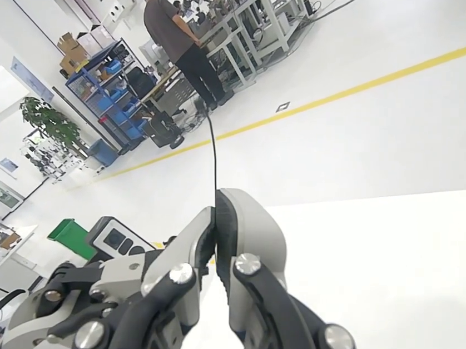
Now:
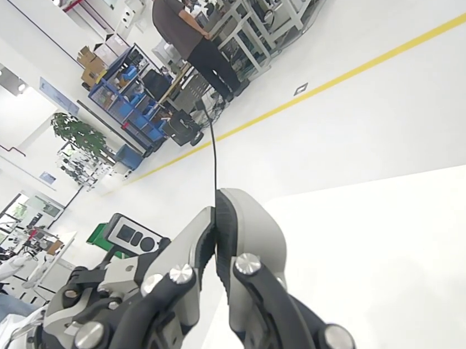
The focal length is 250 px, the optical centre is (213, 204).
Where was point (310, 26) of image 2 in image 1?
[295, 49]
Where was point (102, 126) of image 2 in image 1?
[77, 117]
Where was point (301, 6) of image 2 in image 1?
[288, 30]
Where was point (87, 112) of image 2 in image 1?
[62, 100]
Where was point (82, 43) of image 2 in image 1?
[65, 29]
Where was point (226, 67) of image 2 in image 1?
[212, 76]
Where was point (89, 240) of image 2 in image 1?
[50, 236]
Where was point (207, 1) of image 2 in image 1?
[198, 10]
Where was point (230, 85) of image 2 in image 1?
[215, 93]
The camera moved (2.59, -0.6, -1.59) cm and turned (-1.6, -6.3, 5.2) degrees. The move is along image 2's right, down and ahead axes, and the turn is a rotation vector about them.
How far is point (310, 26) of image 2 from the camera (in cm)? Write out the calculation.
Match in image 1: (295, 49)
Lens distortion: small
With the camera's turn undone = (295, 49) rotated by (1.6, 6.3, -5.2) degrees = (313, 24)
Disparity in x = 313 - 310 = 3 px, too small to triangulate
Depth by eye ≈ 323.8 cm
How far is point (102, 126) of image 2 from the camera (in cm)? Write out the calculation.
Match in image 1: (77, 117)
Lens distortion: small
With the camera's turn undone = (77, 117) rotated by (1.6, 6.3, -5.2) degrees = (103, 125)
Disparity in x = 103 - 102 = 1 px, too small to triangulate
Depth by eye ≈ 494.0 cm
